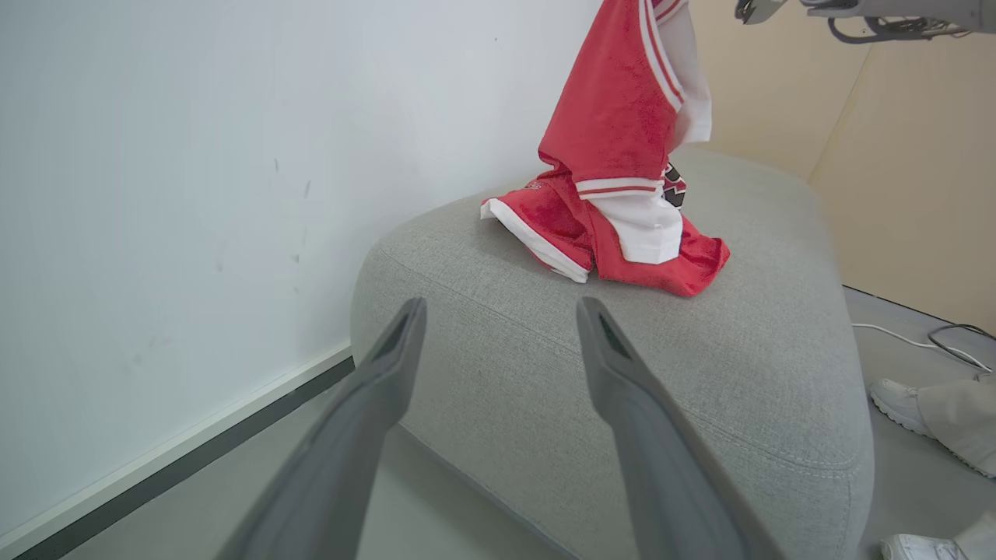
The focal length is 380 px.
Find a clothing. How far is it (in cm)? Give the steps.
Position in the image: (634, 107)
Opposite edges: (576, 280), (700, 71)
Size in the image = sqrt((700 - 576)^2 + (280 - 71)^2) = 243 px
Physical size ≈ 20.7 cm
Depth = focal length * physical size / size in the image = 380 * 20.7 / 243 = 32.4 cm
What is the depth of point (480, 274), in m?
0.396
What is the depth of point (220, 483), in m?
0.484
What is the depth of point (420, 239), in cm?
44.0
